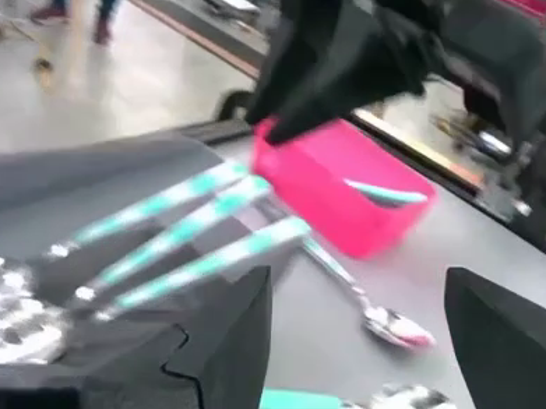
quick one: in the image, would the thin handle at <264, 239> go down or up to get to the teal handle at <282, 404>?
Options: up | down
down
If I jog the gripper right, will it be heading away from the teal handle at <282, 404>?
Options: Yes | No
Yes
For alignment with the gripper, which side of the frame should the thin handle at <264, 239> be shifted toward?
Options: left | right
right
